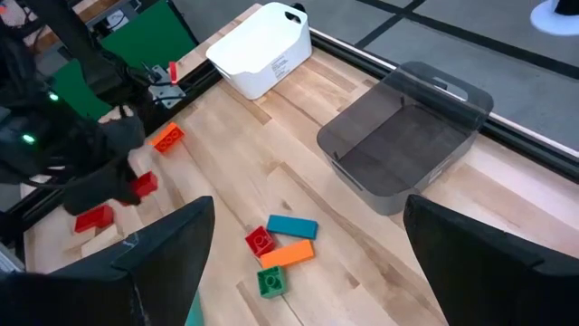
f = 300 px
Input: Rotating the picture 90 degrees counterclockwise, which would sit farther right, the blue block located at <294, 226> or the small green cube located at <270, 276>?
Output: The small green cube.
Input: Rotating the picture 90 degrees counterclockwise, which would sit farther left, the blue block located at <294, 226> or the small green cube located at <270, 276>?
Output: The blue block.
Input: If this image is rotated 90 degrees counterclockwise, would the red cube located at <260, 240> end up below or above the gripper?
Output: Below.
Input: Pushing the grey bin located at <404, 130> leftward: does that bring it nearer the image centre?
Output: Yes.
Input: Mirror this picture across its vertical midline: is the grey bin located at <404, 130> now left or right of centre?
Output: Left.
